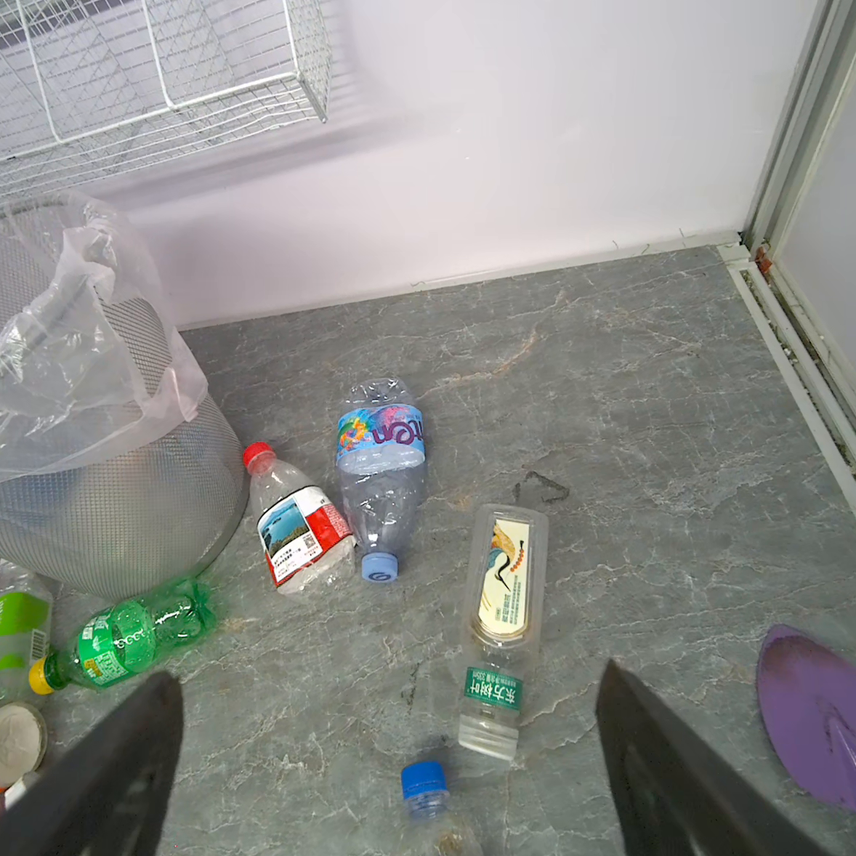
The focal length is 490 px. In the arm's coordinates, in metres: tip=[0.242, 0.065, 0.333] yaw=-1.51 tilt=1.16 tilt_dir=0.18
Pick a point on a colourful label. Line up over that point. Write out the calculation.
Colourful label: at (495, 688)
Spot straight below the gripper: (502, 807)
Offset right in the image ≈ 0.006 m
Offset up in the image ≈ 0.061 m
Image right, in the arm's axes = (cos(yaw), sin(yaw)) = (cos(-1.51), sin(-1.51)) = (0.061, -0.998)
Image up, in the arm's axes = (-sin(yaw), cos(yaw)) = (0.998, 0.061)
Move = offset right · image right + offset up · image up = 0.006 · (0.061, -0.998) + 0.061 · (0.998, 0.061) = (0.061, -0.002) m
Goal = tip + move = (0.242, 0.065) + (0.061, -0.002) = (0.303, 0.063) m
Length of the move = √(0.061² + (-0.002)²) = 0.061 m
Lined up to begin with (within 0.02 m)? 0.061 ≥ 0.02, so no
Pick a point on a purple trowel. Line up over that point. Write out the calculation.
Purple trowel: at (844, 740)
Spot straight below the gripper: (502, 807)
Offset right in the image ≈ 0.212 m
Offset up in the image ≈ 0.030 m
Image right, in the arm's axes = (cos(yaw), sin(yaw)) = (cos(-1.51), sin(-1.51)) = (0.061, -0.998)
Image up, in the arm's axes = (-sin(yaw), cos(yaw)) = (0.998, 0.061)
Move = offset right · image right + offset up · image up = 0.212 · (0.061, -0.998) + 0.030 · (0.998, 0.061) = (0.043, -0.210) m
Goal = tip + move = (0.242, 0.065) + (0.043, -0.210) = (0.285, -0.145) m
Length of the move = √(0.043² + (-0.210)²) = 0.214 m
Lined up to begin with (within 0.02 m)? 0.214 ≥ 0.02, so no
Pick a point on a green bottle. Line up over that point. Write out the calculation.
Green bottle: at (127, 637)
Spot straight below the gripper: (502, 807)
Offset right in the image ≈ -0.297 m
Offset up in the image ≈ 0.107 m
Image right, in the arm's axes = (cos(yaw), sin(yaw)) = (cos(-1.51), sin(-1.51)) = (0.061, -0.998)
Image up, in the arm's axes = (-sin(yaw), cos(yaw)) = (0.998, 0.061)
Move = offset right · image right + offset up · image up = -0.297 · (0.061, -0.998) + 0.107 · (0.998, 0.061) = (0.089, 0.303) m
Goal = tip + move = (0.242, 0.065) + (0.089, 0.303) = (0.331, 0.368) m
Length of the move = √(0.089² + 0.303²) = 0.316 m
Lined up to begin with (within 0.02 m)? 0.316 ≥ 0.02, so no
